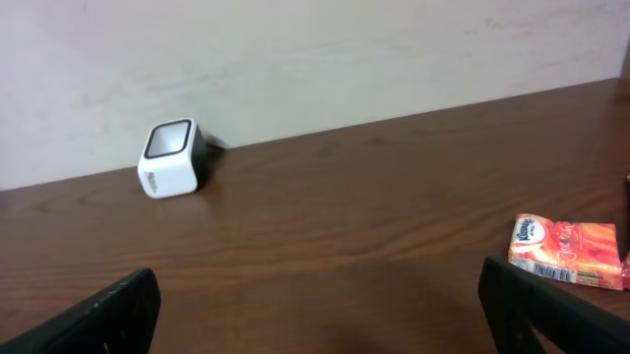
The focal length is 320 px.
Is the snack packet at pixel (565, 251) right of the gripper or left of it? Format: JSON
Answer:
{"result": "right"}
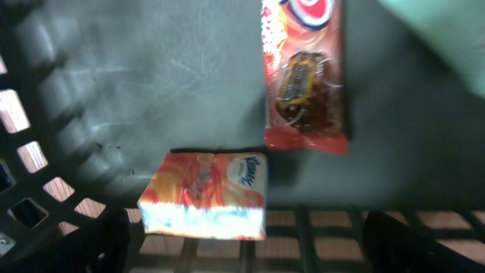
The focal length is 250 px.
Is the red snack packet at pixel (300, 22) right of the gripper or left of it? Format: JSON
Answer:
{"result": "right"}
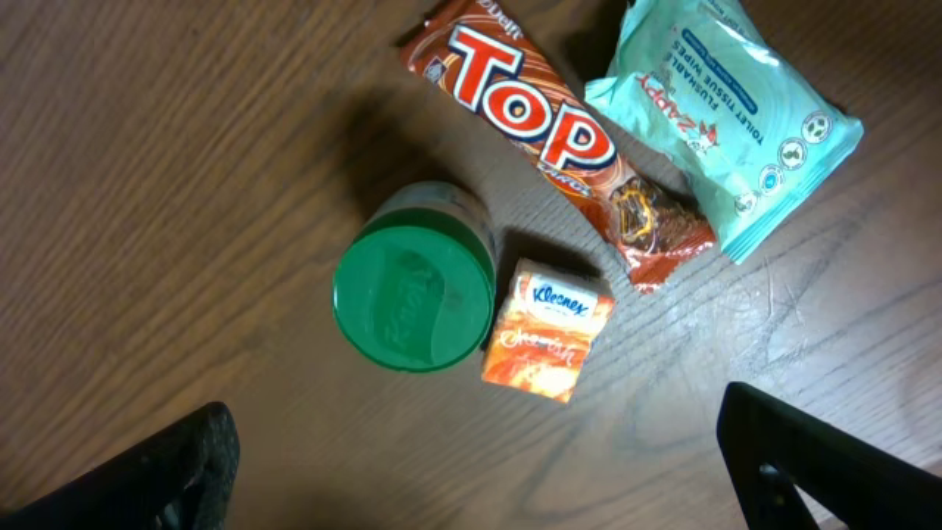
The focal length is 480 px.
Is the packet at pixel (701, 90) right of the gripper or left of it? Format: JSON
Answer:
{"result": "right"}
